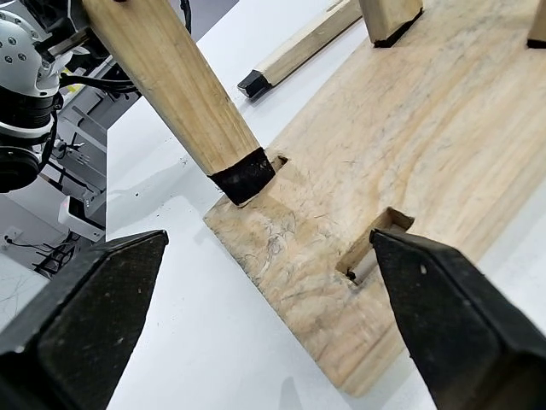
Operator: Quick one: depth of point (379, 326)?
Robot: 0.100 metres
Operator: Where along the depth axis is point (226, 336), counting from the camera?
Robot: 0.160 metres
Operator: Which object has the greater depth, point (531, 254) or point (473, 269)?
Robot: point (531, 254)
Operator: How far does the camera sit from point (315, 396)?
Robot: 0.117 metres
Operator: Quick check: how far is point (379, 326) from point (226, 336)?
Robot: 0.097 metres
